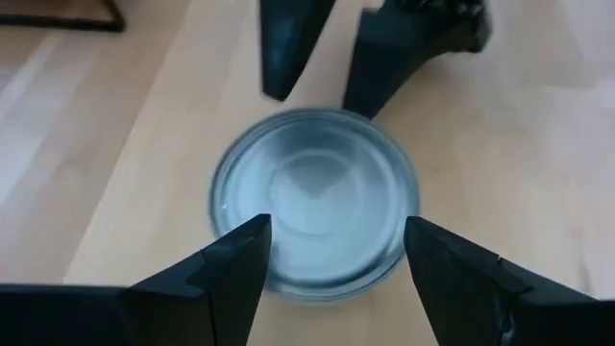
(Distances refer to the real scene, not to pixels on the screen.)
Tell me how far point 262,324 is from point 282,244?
4.2cm

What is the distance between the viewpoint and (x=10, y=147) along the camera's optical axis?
6.98 inches

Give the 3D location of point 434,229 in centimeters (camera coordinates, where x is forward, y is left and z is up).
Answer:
(9.3, -3.7, -1.6)

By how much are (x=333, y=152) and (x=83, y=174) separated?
0.139m

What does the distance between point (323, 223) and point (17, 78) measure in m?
0.229

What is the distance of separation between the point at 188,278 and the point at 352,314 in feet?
0.305

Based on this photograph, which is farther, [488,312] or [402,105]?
[402,105]

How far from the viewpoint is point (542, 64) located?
204mm

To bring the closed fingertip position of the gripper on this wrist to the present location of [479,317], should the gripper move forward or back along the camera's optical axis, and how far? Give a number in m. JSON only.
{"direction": "back", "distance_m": 0.042}

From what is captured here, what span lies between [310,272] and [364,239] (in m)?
0.023

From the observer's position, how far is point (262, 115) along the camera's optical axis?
18.6 centimetres

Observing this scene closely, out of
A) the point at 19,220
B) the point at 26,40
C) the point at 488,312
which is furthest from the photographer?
the point at 26,40

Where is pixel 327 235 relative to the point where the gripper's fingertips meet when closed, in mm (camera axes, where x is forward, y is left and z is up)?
(9, 4, -4)

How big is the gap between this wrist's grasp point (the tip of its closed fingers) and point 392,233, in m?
0.021

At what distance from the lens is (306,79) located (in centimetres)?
20.0

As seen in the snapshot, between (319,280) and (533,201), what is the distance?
0.124m

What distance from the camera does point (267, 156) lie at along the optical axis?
0.130m

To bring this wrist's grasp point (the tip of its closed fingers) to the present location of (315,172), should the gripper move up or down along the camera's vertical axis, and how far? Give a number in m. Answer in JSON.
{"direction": "up", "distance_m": 0.021}

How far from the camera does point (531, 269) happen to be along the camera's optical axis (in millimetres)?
143

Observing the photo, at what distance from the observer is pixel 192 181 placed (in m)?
0.166

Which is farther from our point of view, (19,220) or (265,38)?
(19,220)

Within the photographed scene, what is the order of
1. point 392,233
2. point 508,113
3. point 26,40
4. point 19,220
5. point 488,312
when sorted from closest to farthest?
point 488,312
point 392,233
point 19,220
point 508,113
point 26,40

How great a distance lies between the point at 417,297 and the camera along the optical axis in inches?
5.42

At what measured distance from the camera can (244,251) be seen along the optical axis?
0.076 meters

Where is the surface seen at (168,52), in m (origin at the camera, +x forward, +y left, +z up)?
(0.213, 0.098, 0.086)

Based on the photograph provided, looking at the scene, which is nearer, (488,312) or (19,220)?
(488,312)

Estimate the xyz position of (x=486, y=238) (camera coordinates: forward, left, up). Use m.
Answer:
(0.150, -0.086, -0.030)
